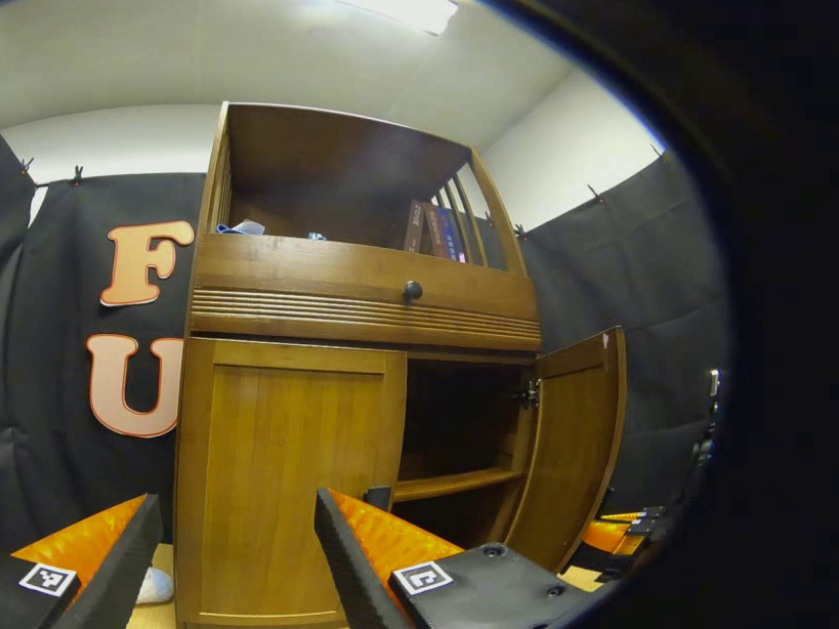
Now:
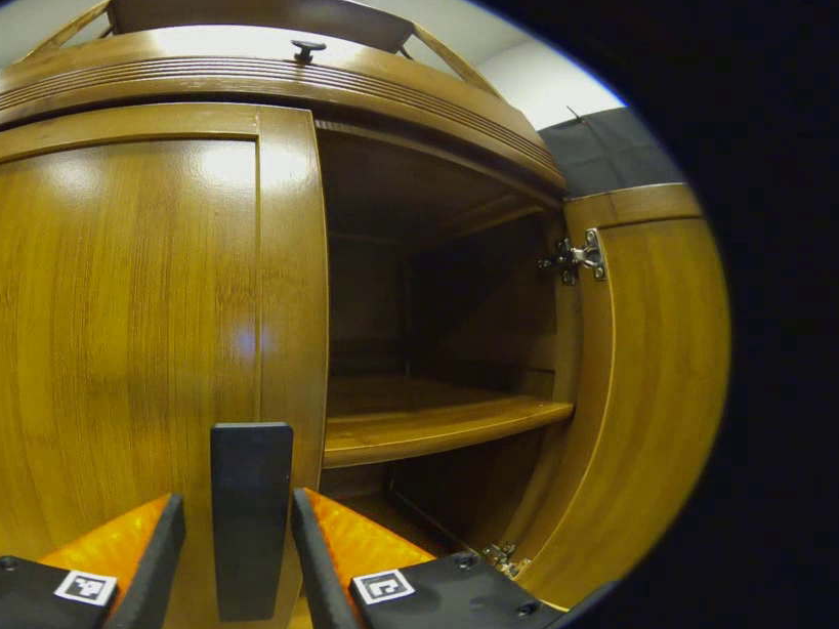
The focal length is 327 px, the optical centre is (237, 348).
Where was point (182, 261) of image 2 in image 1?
[353, 431]
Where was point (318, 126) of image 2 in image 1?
[409, 357]
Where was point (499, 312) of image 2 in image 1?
[487, 419]
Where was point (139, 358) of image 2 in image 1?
[334, 466]
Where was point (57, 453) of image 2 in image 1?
[291, 503]
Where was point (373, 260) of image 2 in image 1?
[413, 376]
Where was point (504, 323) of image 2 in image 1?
[489, 425]
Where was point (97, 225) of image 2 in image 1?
[322, 415]
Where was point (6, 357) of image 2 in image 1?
[276, 466]
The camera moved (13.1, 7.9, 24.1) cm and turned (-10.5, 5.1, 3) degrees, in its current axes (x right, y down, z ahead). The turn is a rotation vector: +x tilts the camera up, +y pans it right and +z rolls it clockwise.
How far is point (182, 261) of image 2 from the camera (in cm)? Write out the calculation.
In image 1: (353, 431)
Lens distortion: too large to triangulate
Depth ≈ 13.8 cm
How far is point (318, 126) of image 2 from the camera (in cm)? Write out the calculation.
In image 1: (409, 357)
Lens distortion: too large to triangulate
Depth ≈ 14.1 cm
